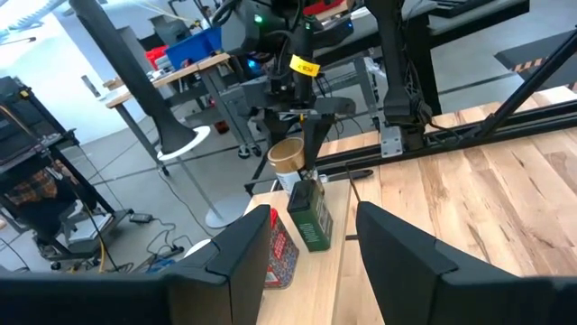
distance from camera to point (60, 190): 2.40 m.
depth at point (34, 158): 2.16 m.
nearest to cam (point (507, 59)|point (522, 257)): Point (522, 257).
farther from lens, point (518, 207) or point (128, 22): Point (128, 22).
